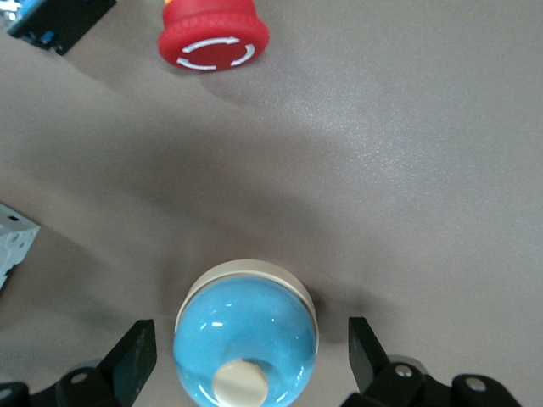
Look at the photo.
Shifting the gripper to the camera's left: is that moving closer to the white circuit breaker?
(1) yes
(2) no
(1) yes
If this photo were mirrored horizontally, which would appear on the left, the red button seen at (208, 34) or the white circuit breaker?
(1) the white circuit breaker
(2) the red button
(2) the red button
